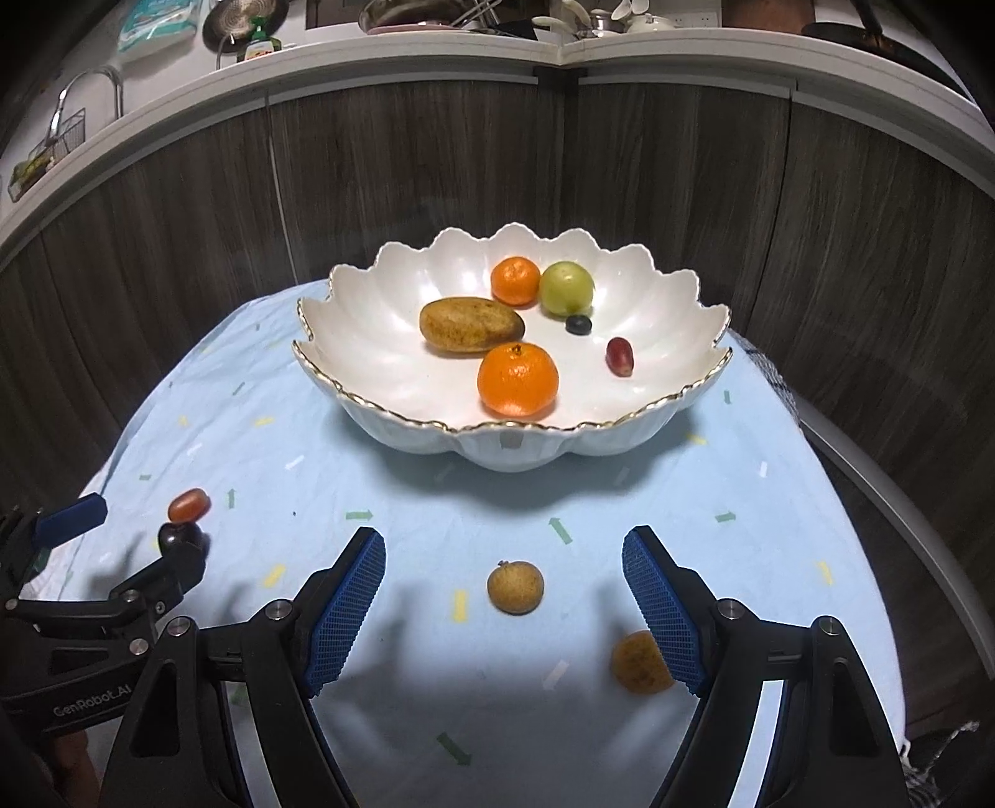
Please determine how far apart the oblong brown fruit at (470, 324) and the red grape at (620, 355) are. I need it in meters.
Just about 0.106 m.
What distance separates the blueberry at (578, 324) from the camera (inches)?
Roughly 11.7 in from the viewpoint.
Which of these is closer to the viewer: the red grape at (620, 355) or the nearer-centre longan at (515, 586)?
The closer one is the nearer-centre longan.
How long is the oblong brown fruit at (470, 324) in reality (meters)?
I'd put the oblong brown fruit at (470, 324) at 0.075 m.
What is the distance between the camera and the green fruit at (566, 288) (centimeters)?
29.6 cm.
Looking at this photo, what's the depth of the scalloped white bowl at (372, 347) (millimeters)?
272 mm from the camera.
